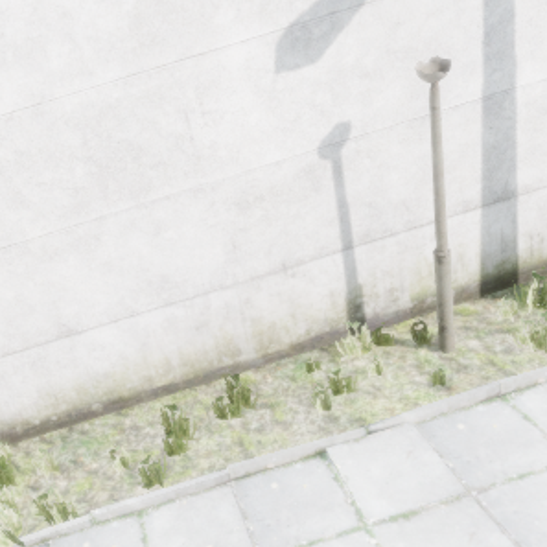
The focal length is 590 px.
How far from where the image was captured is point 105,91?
5930mm

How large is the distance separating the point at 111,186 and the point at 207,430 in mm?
3046

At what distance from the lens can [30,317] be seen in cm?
656

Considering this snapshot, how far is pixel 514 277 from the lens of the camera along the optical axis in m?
8.63

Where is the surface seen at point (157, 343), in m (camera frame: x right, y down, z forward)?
(-1.49, 0.89, 7.26)

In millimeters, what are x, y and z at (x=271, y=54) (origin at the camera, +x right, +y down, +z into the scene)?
(-80, -2278, 6388)

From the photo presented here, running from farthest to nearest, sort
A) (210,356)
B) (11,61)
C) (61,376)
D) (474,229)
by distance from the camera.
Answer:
(474,229) → (210,356) → (61,376) → (11,61)

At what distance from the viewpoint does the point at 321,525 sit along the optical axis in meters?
5.55

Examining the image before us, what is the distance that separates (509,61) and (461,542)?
16.9 feet

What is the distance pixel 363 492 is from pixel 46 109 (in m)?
4.92

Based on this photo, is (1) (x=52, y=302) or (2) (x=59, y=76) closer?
(2) (x=59, y=76)

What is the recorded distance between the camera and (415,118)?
723cm

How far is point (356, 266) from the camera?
7758mm

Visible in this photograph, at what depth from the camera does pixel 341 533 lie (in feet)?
17.9

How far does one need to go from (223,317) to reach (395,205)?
246 centimetres

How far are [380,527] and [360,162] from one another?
394 cm

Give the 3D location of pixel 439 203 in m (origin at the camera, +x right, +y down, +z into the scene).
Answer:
(1.66, -0.72, 6.76)

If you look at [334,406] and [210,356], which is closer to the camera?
[334,406]

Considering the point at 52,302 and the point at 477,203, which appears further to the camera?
the point at 477,203

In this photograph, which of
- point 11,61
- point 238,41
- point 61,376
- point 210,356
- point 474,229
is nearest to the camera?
point 11,61

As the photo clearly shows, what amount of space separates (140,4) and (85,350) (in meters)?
3.93

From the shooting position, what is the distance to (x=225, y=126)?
650 cm

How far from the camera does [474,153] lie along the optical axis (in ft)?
25.2
